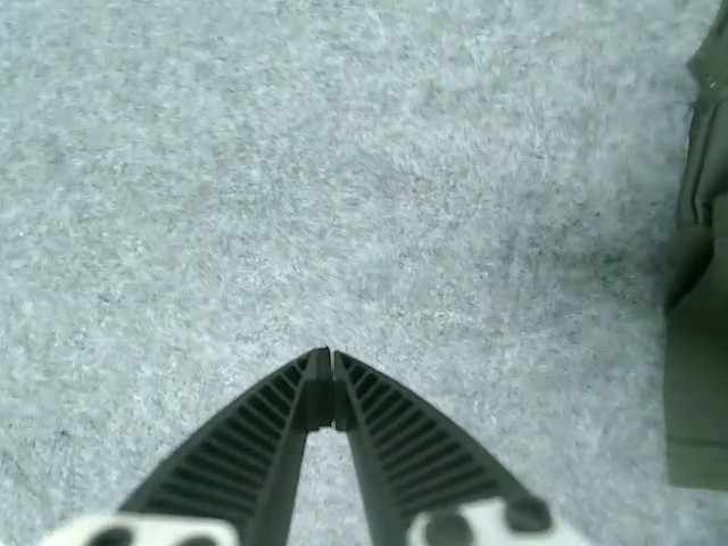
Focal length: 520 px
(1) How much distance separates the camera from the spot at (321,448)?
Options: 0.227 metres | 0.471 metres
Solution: 0.227 metres
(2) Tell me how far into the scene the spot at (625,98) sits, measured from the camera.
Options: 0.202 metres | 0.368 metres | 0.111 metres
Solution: 0.202 metres
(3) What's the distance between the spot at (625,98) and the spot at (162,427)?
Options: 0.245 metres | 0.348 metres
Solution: 0.245 metres
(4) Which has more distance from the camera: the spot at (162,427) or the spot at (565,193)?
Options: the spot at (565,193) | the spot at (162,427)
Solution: the spot at (162,427)
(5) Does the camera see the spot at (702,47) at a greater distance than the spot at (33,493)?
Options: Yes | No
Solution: No
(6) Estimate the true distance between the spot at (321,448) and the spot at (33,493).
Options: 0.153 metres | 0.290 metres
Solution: 0.153 metres
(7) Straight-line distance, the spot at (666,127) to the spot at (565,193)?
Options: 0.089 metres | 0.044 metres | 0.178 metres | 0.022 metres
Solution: 0.044 metres
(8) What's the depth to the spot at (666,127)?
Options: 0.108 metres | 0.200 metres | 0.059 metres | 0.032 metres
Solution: 0.200 metres
